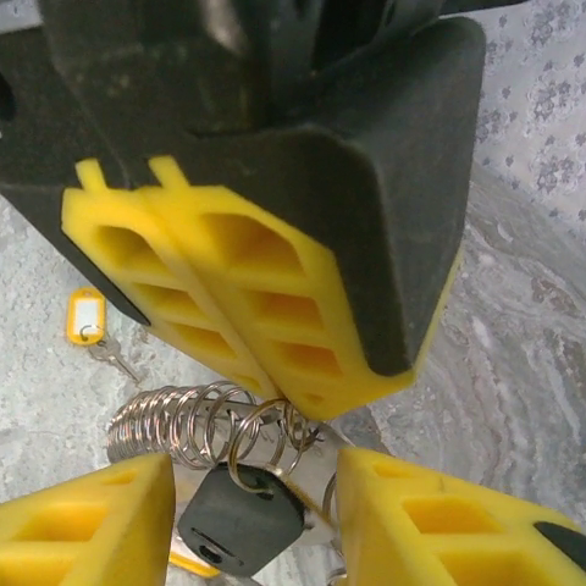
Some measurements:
- Would the horizontal pixel coordinate of the centre be larger than that of the yellow tag near <86, 320>?
- yes
- If this photo were rotated 180 degrees, which would then sit nearer the bottom edge, the black-headed key near <239, 520> or the yellow tag near <86, 320>?
- the yellow tag
- For an arm entering from the left edge of the camera's view, which of the yellow tag near <86, 320> or the black-headed key near <239, 520> is first in line?
- the yellow tag
- Suppose a laser rangefinder on the camera measures both. Which reflection returns later, the black-headed key near <239, 520> or the yellow tag near <86, 320>?
- the yellow tag
